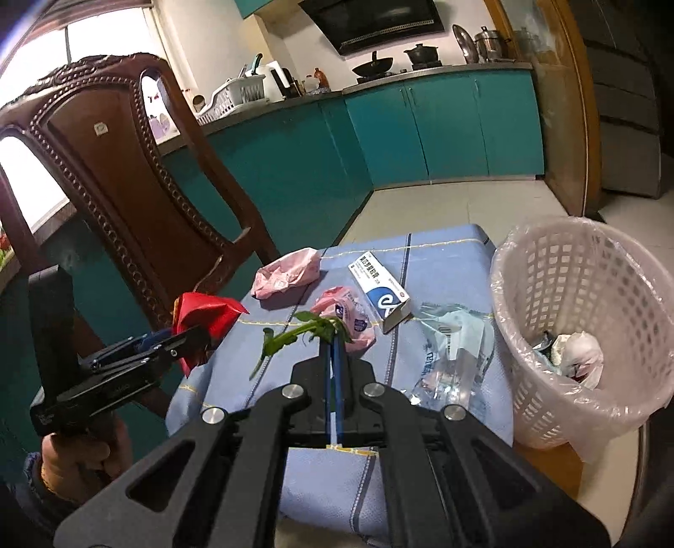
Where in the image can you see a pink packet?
(350, 316)

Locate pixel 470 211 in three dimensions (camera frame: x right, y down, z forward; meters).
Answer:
(0.736, -0.336, 1.230)

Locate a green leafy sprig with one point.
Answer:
[306, 327]

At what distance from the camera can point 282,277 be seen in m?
0.41

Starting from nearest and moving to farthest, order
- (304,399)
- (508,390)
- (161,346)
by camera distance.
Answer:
(304,399) < (161,346) < (508,390)

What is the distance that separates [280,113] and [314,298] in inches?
36.50

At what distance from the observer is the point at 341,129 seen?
55.28 inches

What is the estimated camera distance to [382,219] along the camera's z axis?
1444mm

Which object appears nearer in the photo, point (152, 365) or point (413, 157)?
point (152, 365)

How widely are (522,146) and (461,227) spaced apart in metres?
1.46

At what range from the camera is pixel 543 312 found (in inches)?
12.14

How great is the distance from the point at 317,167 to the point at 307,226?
1.065 feet

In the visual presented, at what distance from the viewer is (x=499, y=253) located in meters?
0.24

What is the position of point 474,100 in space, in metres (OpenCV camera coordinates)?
(0.842, -1.043, 1.126)

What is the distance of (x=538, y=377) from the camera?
134mm

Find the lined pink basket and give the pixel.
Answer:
[586,278]

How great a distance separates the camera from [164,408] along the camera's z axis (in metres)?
0.27

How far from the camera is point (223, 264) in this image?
41.8 centimetres

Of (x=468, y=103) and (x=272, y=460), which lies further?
(x=468, y=103)

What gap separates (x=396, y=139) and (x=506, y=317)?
1.63m
